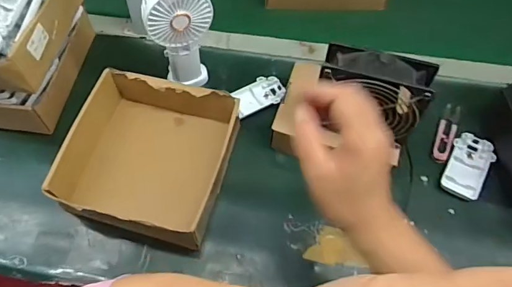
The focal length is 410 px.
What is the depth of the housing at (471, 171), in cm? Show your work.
Endpoints: (480, 138), (454, 196)
Real size ≈ 8.6 cm
Size in the image = √((480 - 454)² + (196 - 138)²) = 64 px
Depth = focal length · real size / size in the image = 410 · 8.6 / 64 = 55.1 cm
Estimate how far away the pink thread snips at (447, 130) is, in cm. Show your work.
Endpoints: (453, 105), (438, 163)
Real size ≈ 8.6 cm
Size in the image = √((453 - 438)² + (163 - 105)²) = 60 px
Depth = focal length · real size / size in the image = 410 · 8.6 / 60 = 58.8 cm
